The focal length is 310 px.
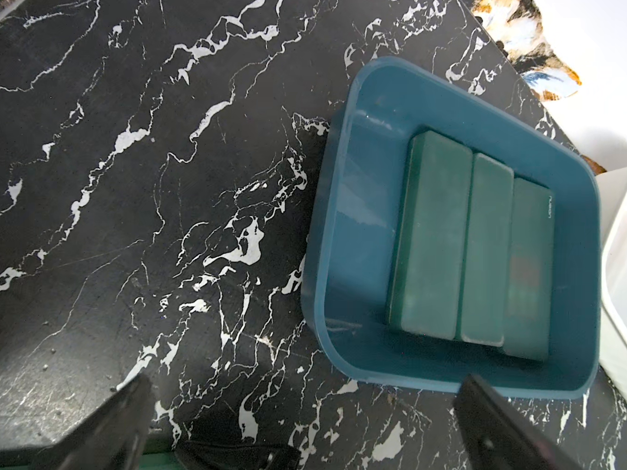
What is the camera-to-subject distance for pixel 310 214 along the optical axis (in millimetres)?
303

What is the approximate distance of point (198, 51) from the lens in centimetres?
26.5

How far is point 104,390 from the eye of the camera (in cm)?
23.2

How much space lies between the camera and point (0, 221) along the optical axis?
0.689 feet

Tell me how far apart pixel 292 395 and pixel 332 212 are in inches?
6.50

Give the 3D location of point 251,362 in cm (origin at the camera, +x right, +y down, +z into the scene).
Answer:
(-5.4, 10.2, 27.5)

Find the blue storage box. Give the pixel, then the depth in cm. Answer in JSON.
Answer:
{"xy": [353, 185], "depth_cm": 31.9}

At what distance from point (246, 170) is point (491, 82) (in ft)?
1.180

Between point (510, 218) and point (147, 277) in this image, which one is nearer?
point (147, 277)

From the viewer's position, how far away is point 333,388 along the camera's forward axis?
30.6cm

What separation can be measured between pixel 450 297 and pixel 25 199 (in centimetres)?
36.8

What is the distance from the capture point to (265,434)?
27.8 centimetres

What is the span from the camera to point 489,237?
13.71 inches

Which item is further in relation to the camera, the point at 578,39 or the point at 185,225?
the point at 578,39

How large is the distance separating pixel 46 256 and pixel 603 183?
661mm

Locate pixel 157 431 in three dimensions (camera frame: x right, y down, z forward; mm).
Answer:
(-120, 140, 245)

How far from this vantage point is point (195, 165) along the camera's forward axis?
0.858ft

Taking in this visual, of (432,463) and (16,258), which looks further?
(432,463)
